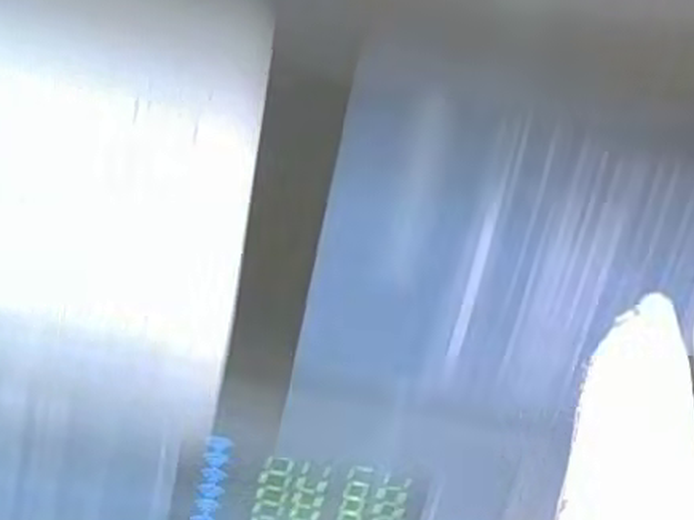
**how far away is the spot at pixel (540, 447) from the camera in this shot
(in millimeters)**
Maybe 280 mm.

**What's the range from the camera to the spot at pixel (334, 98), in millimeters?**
The spot at pixel (334, 98) sits about 223 mm away.

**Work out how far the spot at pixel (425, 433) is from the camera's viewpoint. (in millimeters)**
About 281 mm.

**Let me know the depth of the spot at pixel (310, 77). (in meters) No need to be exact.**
Estimated at 0.22 m.

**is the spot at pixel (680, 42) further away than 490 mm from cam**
no

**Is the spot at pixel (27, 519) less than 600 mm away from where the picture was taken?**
yes

